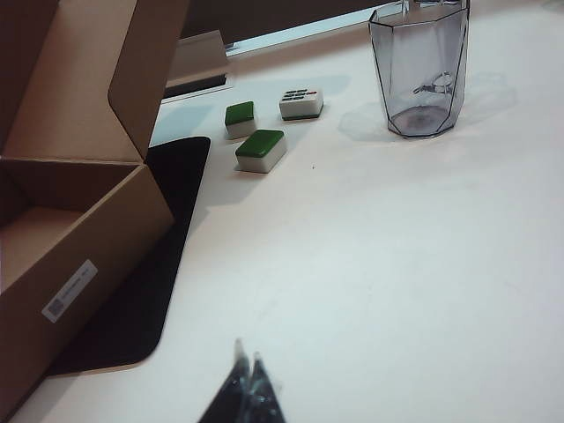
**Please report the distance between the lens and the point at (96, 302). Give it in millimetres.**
The camera is 276 mm from the point at (96, 302).

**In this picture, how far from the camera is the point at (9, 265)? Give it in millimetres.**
Estimated at 345 mm.

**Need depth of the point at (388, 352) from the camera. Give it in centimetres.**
It's about 21 cm away.

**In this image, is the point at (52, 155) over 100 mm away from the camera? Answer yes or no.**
Yes

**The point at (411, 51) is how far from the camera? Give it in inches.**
I'd estimate 12 in.

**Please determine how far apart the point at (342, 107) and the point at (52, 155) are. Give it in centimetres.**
Roughly 29 cm in a straight line.

